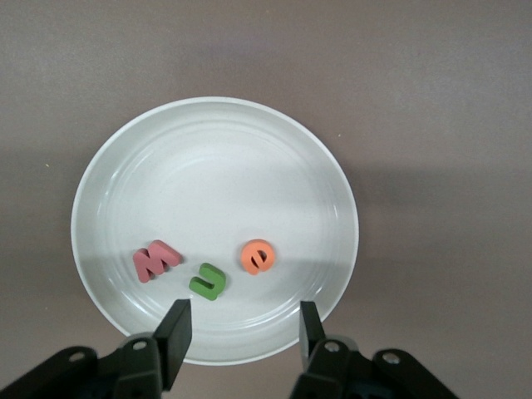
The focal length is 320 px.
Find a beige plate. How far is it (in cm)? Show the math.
Position in the image: (216, 184)
Opposite edges: (85, 172), (346, 287)
Apparent size = √((346 − 85)² + (287 − 172)²) = 285 px
Actual size ≈ 19.6 cm
Distance = focal length × actual size ÷ apparent size = 320 × 19.6 ÷ 285 = 22.0 cm
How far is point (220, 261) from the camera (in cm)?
24.9
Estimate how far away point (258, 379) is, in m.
0.28
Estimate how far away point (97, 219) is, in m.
0.22
